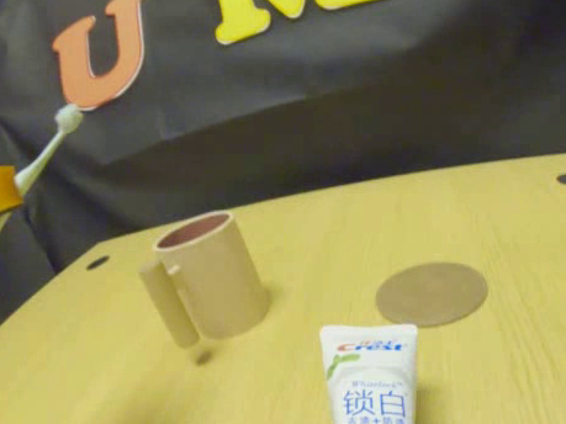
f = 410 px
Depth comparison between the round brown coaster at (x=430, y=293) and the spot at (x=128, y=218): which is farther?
spot at (x=128, y=218)
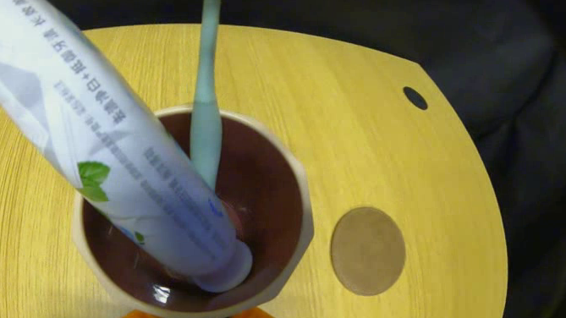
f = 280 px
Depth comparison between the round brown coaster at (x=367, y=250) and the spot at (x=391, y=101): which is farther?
spot at (x=391, y=101)
